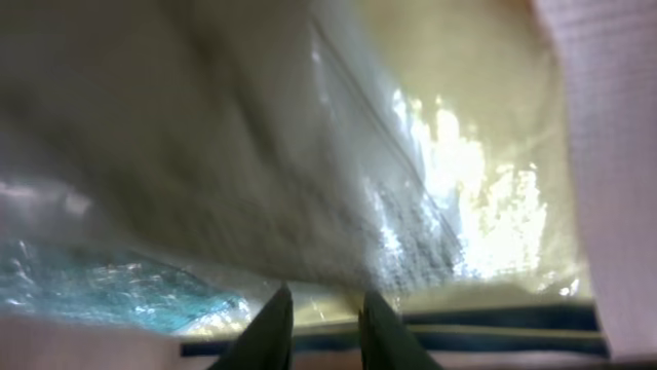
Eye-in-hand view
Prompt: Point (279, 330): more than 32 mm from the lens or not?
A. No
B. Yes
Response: B

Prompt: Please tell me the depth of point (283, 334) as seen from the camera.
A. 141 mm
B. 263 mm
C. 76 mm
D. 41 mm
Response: C

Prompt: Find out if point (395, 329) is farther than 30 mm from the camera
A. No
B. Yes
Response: B

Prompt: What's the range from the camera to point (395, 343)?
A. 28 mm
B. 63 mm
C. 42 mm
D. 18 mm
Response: B

